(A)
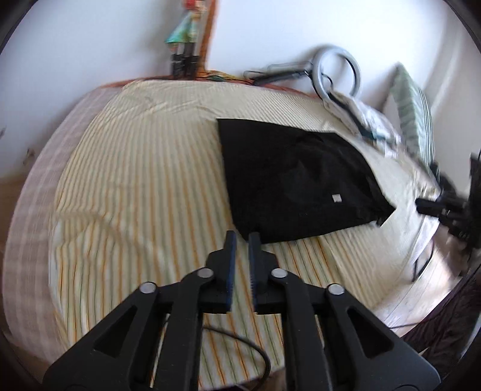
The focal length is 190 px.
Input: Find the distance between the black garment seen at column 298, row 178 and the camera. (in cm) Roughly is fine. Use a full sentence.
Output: In this image, the depth of the black garment seen at column 298, row 178 is roughly 19 cm.
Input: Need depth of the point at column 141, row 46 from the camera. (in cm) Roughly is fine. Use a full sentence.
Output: The z-distance from the camera to the point at column 141, row 46 is 33 cm.
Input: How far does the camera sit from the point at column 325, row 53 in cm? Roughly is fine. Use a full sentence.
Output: The point at column 325, row 53 appears at a camera distance of 46 cm.
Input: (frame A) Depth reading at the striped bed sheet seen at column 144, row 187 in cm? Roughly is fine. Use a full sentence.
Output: Relative to the camera, the striped bed sheet seen at column 144, row 187 sits at a depth of 17 cm.
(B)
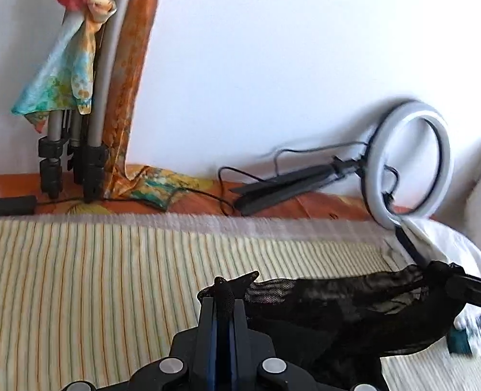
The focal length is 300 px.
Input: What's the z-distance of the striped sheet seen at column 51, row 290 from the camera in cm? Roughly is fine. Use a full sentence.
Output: The distance between the lens and the striped sheet seen at column 51, row 290 is 20 cm.
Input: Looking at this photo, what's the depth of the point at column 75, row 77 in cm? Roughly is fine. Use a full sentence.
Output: The point at column 75, row 77 is at a depth of 20 cm.
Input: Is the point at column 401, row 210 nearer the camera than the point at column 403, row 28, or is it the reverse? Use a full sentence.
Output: The nearer to the camera, of the point at column 401, row 210 and the point at column 403, row 28, is the point at column 403, row 28.
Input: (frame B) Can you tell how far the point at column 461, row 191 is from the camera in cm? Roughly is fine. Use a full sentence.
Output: Looking through the camera, the point at column 461, row 191 is about 72 cm away.
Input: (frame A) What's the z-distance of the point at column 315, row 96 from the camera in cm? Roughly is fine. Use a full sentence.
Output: The distance from the camera to the point at column 315, row 96 comes out to 59 cm.
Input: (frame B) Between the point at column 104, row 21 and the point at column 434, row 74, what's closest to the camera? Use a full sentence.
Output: Between the point at column 104, row 21 and the point at column 434, row 74, the one closer to the camera is the point at column 104, row 21.
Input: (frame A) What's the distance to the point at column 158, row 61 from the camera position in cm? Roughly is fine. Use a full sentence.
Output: The point at column 158, row 61 lies at roughly 39 cm from the camera.
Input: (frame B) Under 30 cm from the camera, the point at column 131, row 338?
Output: yep
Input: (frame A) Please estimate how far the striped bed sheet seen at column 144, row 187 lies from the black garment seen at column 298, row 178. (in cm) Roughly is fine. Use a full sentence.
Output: Measured point to point, the striped bed sheet seen at column 144, row 187 and the black garment seen at column 298, row 178 are 16 cm apart.
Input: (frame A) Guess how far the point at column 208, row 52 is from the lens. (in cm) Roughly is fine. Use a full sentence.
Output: By my estimate, the point at column 208, row 52 is 42 cm from the camera.
